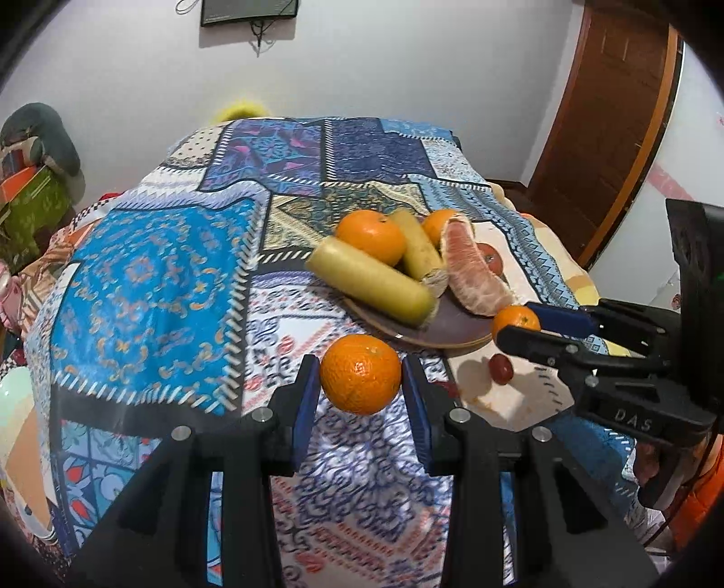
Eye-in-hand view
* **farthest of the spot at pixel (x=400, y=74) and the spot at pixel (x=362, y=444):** the spot at pixel (x=400, y=74)
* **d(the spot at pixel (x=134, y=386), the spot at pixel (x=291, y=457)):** 200 mm
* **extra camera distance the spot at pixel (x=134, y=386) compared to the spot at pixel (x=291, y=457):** 99 mm
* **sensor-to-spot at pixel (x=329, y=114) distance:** 1141 mm
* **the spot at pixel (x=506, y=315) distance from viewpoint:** 152 mm
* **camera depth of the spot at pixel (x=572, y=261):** 389 mm
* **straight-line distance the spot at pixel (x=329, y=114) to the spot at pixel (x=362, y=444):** 1372 mm
